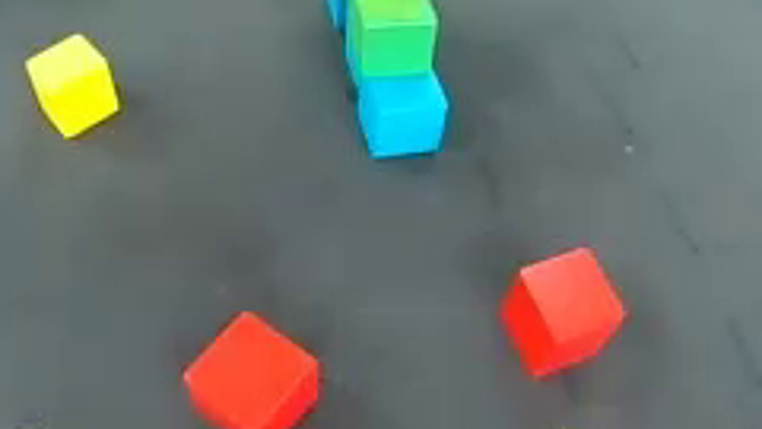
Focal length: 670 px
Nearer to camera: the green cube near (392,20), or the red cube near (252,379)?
The red cube
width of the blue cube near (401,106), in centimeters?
About 3.6 cm
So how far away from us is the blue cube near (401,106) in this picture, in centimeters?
About 27.0 cm
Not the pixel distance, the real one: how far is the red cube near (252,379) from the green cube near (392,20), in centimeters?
About 14.7 cm
